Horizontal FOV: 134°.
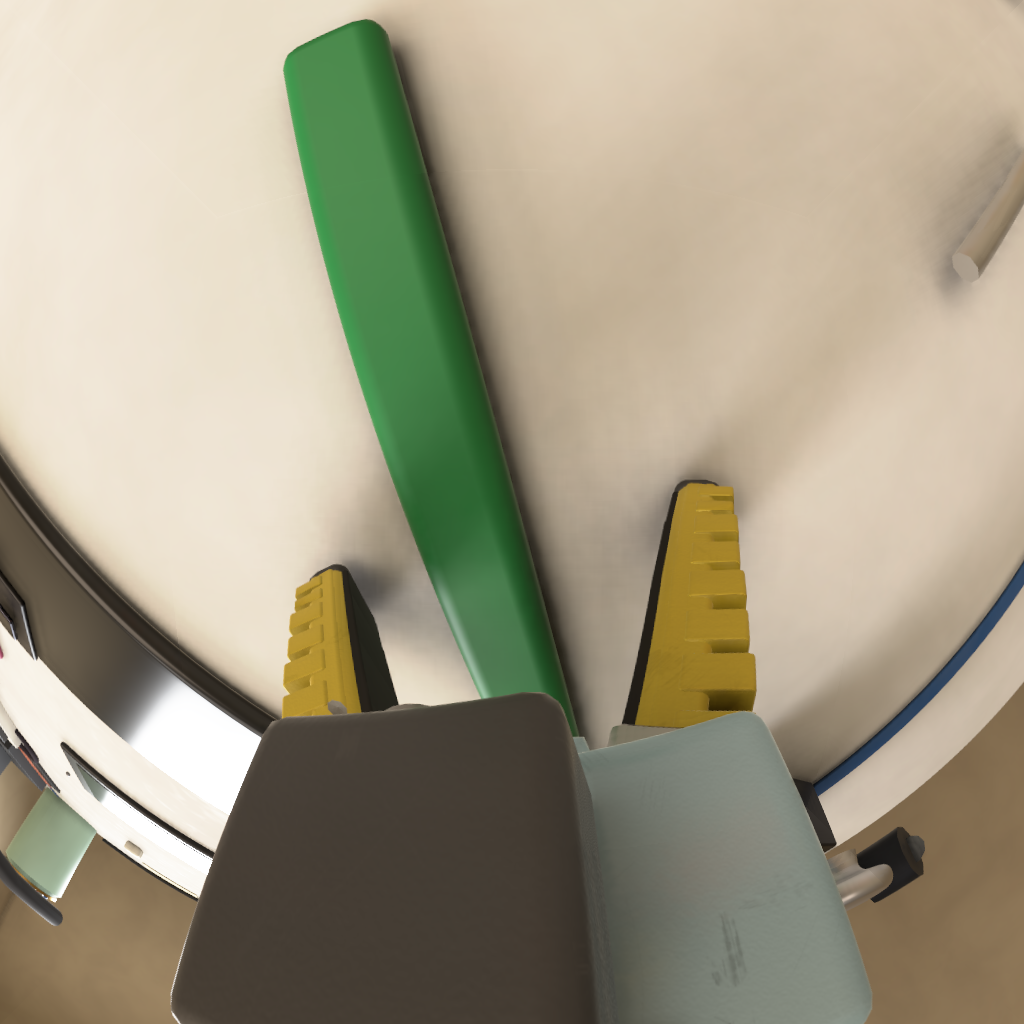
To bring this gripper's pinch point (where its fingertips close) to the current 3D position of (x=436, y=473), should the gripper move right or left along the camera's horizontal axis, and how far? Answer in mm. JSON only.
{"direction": "left", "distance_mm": 20}

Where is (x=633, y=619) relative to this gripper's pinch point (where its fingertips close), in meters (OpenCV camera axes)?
(0.045, 0.023, 0.012)

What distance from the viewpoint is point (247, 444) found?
132mm

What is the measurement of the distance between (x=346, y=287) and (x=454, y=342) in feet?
0.106

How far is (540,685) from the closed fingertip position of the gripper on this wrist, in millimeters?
46

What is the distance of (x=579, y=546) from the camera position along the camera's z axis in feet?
0.466

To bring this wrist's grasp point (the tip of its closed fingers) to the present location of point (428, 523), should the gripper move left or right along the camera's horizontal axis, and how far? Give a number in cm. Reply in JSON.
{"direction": "left", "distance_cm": 2.3}

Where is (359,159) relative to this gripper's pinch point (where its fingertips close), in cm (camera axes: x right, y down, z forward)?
(-3.8, -10.5, -6.2)

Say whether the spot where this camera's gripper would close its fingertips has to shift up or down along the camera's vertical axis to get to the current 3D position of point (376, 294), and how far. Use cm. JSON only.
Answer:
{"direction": "up", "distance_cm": 7.0}

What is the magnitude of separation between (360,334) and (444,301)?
0.023m

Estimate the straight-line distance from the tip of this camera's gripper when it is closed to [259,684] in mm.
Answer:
153

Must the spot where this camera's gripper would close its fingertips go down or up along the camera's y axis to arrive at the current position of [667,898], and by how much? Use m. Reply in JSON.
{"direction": "down", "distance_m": 0.022}

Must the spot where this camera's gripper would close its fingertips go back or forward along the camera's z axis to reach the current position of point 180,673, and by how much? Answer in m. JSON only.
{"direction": "forward", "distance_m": 0.029}

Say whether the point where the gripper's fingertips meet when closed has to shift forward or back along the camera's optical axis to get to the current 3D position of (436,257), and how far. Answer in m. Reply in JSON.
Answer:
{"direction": "back", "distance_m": 0.048}

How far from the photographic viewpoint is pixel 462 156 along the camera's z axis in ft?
0.307

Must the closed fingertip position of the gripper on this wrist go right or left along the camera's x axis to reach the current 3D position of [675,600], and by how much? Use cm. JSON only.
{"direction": "right", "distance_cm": 3.3}

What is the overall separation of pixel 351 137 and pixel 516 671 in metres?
0.169

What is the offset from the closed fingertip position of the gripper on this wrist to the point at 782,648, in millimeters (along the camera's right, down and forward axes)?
(118, 43, 17)

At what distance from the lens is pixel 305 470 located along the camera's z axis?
0.444 feet

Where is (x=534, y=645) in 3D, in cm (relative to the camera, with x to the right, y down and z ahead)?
(0.7, 4.4, 13.8)
